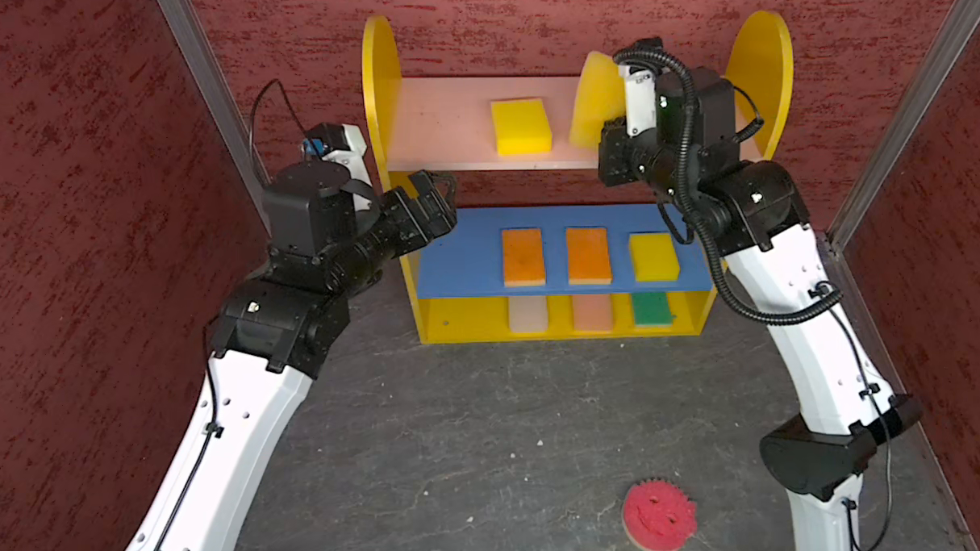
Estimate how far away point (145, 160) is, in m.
0.840
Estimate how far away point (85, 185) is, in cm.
72.7
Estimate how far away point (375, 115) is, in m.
0.700
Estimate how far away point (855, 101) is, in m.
1.039
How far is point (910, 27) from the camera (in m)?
0.936
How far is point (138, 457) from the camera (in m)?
0.825
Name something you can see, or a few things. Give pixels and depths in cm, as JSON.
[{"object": "green sponge", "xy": [651, 306], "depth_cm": 107.9}, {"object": "salmon pink sponge", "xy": [592, 312], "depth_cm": 105.9}, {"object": "small yellow square sponge", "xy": [656, 261], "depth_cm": 96.2}]
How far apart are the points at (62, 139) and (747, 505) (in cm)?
103.6
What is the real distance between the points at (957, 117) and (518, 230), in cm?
73.6
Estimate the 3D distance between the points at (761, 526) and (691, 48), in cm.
75.5
